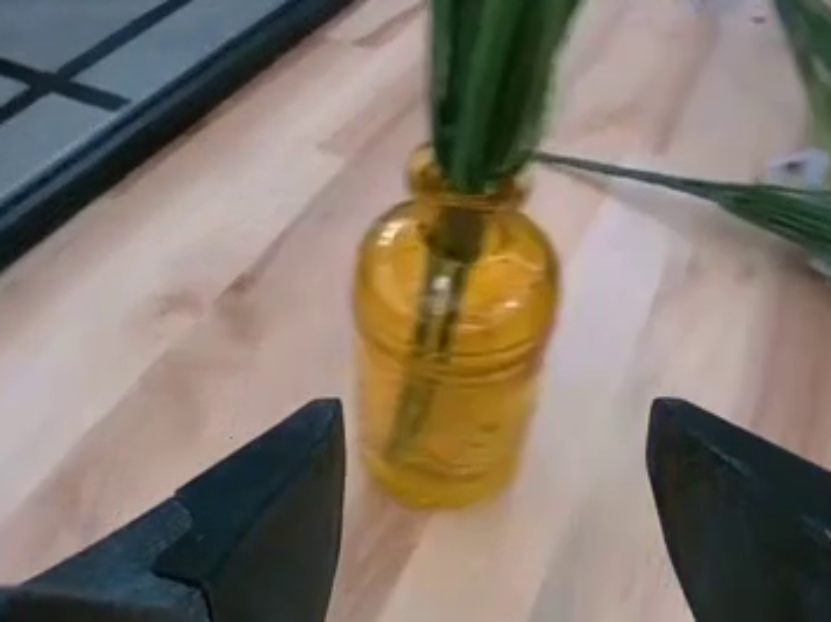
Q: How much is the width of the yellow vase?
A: Approx. 57 mm
